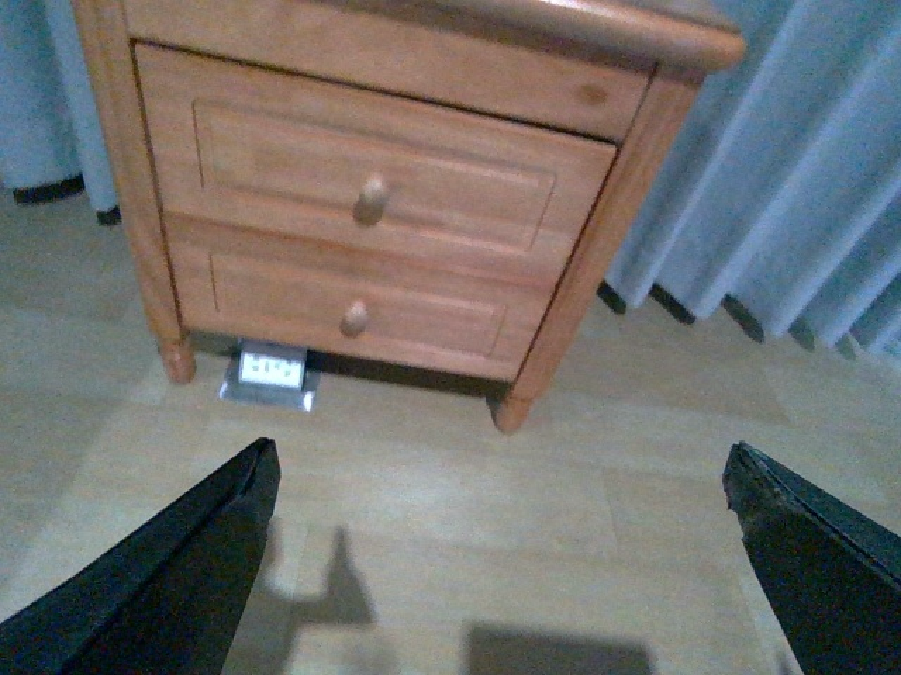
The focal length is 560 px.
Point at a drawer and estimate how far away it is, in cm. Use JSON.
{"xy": [268, 151], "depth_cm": 44.4}
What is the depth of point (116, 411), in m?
0.642
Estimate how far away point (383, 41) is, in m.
0.387
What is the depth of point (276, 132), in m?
0.434
